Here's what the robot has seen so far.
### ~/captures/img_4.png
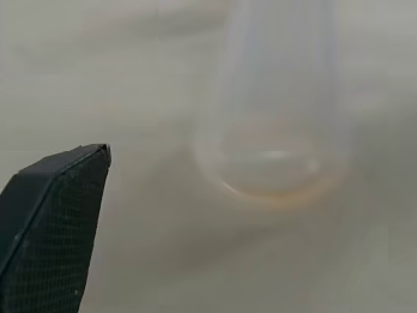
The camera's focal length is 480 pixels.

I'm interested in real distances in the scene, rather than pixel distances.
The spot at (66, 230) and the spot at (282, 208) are 165 mm apart.
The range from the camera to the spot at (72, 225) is 82 mm.
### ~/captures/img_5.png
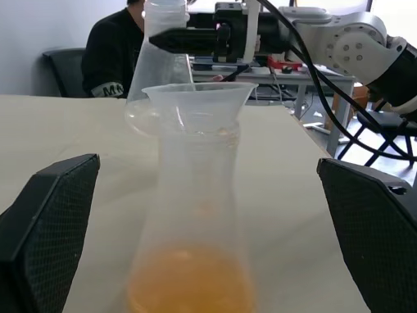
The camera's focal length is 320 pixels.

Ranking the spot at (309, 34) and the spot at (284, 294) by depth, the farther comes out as the spot at (309, 34).
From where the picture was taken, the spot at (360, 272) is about 82 mm away.
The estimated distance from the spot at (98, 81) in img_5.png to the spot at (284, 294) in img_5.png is 847 mm.
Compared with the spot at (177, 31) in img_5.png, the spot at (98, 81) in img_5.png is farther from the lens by 618 mm.
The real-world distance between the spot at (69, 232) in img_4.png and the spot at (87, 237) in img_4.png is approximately 10 mm.
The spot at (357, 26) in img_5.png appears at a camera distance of 316 mm.
